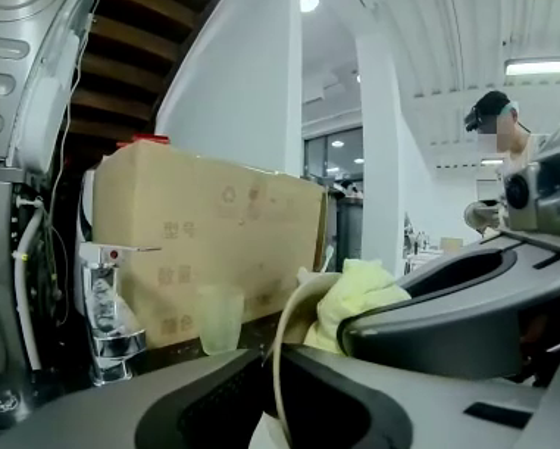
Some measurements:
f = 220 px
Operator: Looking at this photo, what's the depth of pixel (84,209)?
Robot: approximately 91 cm
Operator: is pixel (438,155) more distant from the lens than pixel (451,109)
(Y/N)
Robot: Y
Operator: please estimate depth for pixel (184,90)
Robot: approximately 152 cm
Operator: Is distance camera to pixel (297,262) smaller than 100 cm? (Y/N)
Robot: Y
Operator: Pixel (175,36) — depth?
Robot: approximately 119 cm
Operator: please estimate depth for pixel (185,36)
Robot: approximately 121 cm
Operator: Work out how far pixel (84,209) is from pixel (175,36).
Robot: approximately 131 cm
